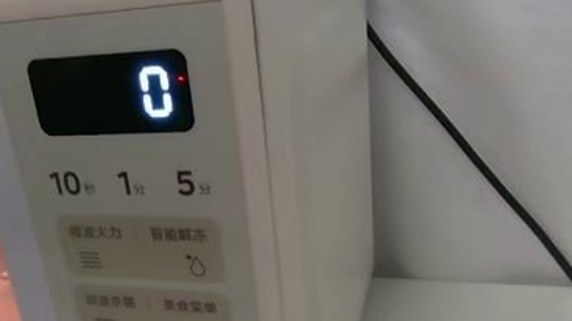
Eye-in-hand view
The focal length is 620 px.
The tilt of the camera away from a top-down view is 74 deg.
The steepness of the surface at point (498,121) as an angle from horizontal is 85 deg.
